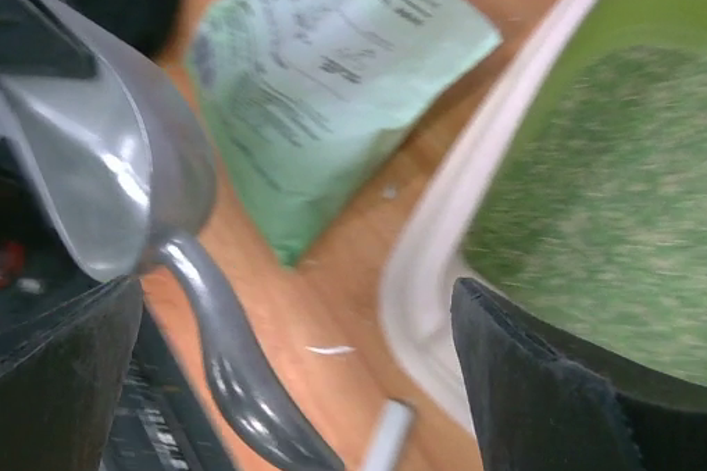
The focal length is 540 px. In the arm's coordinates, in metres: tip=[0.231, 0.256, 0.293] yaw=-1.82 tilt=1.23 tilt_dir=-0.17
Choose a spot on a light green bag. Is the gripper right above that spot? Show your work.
Light green bag: at (317, 64)
Going straight down, the gripper lands at: (390, 372)
Error right in the picture ≈ -0.032 m
Error up in the picture ≈ 0.199 m
Picture right, in the arm's axes = (cos(yaw), sin(yaw)) = (cos(-1.82), sin(-1.82)) = (-0.247, -0.969)
Picture up, in the arm's axes = (-sin(yaw), cos(yaw)) = (0.969, -0.247)
Move = error right × picture right + error up × picture up = -0.032 × (-0.247, -0.969) + 0.199 × (0.969, -0.247) = (0.201, -0.018) m
New position = tip + move = (0.231, 0.256) + (0.201, -0.018) = (0.432, 0.238) m
Length of the move = √(0.201² + (-0.018)²) = 0.202 m
Lined up (within 0.02 m)? 0.202 ≥ 0.02, so no
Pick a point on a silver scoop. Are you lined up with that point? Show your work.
Silver scoop: at (117, 157)
Going straight down, the gripper lands at: (390, 372)
Error right in the picture ≈ -0.083 m
Error up in the picture ≈ 0.064 m
Picture right, in the arm's axes = (cos(yaw), sin(yaw)) = (cos(-1.82), sin(-1.82)) = (-0.247, -0.969)
Picture up, in the arm's axes = (-sin(yaw), cos(yaw)) = (0.969, -0.247)
Move = error right × picture right + error up × picture up = -0.083 × (-0.247, -0.969) + 0.064 × (0.969, -0.247) = (0.083, 0.065) m
New position = tip + move = (0.231, 0.256) + (0.083, 0.065) = (0.314, 0.321) m
Length of the move = √(0.083² + 0.065²) = 0.105 m
Lined up (within 0.02 m)? 0.105 ≥ 0.02, so no
